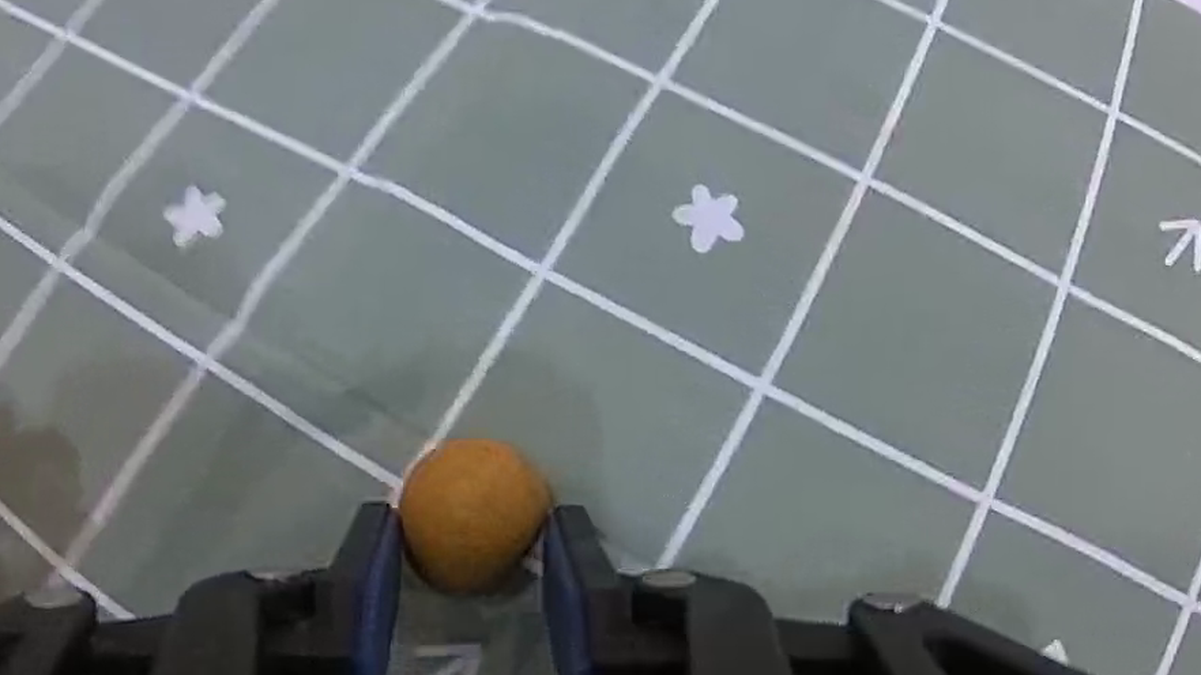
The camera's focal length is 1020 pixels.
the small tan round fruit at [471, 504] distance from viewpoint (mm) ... 140
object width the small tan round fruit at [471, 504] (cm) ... 2.0
